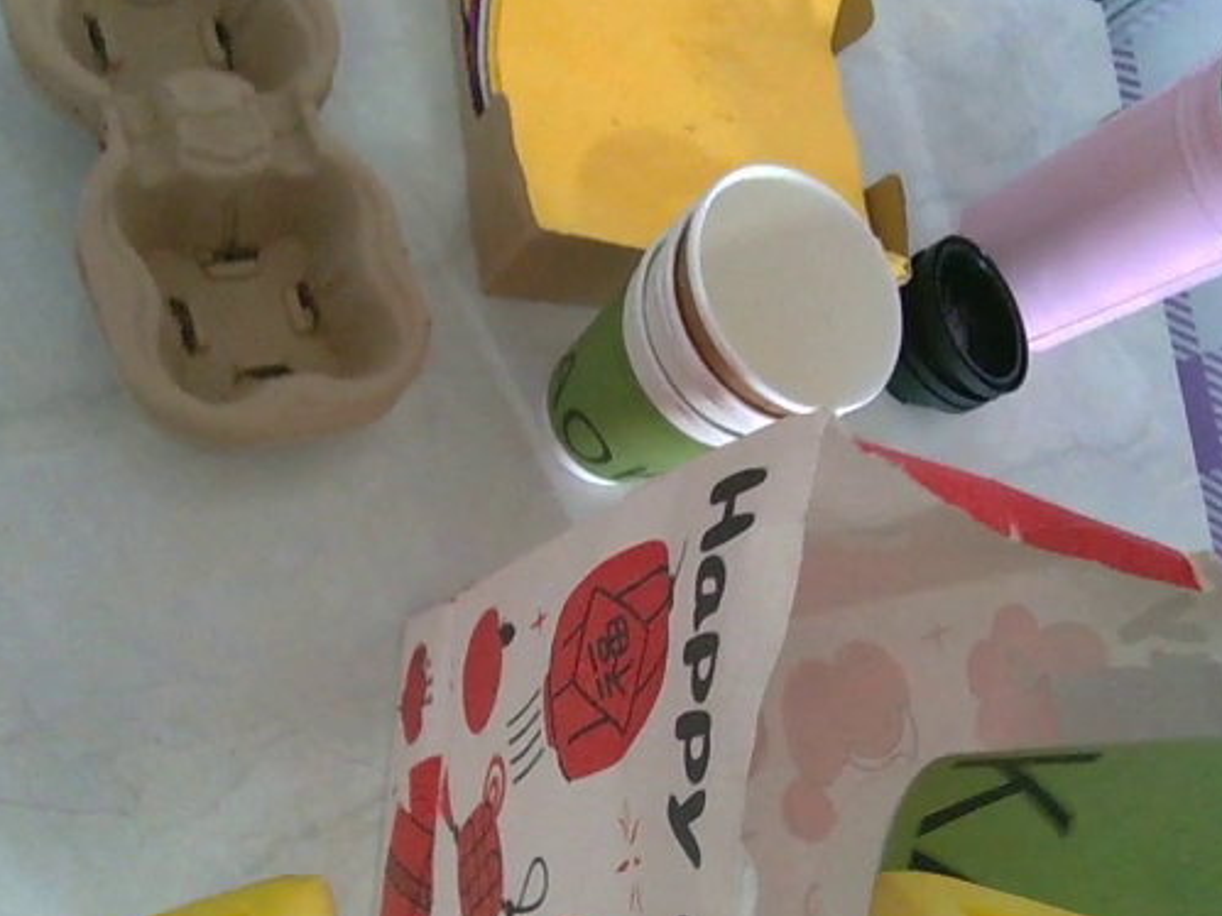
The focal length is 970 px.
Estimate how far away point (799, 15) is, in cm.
49.9
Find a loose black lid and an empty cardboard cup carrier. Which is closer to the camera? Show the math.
Loose black lid: at (956, 324), depth ≈ 51.6 cm
Empty cardboard cup carrier: at (228, 219), depth ≈ 34.0 cm
Comparison: 34.0 < 51.6
Answer: empty cardboard cup carrier
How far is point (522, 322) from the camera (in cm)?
43.2
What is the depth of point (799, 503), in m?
0.152
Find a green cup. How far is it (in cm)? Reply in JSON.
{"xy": [1196, 831], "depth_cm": 13.8}
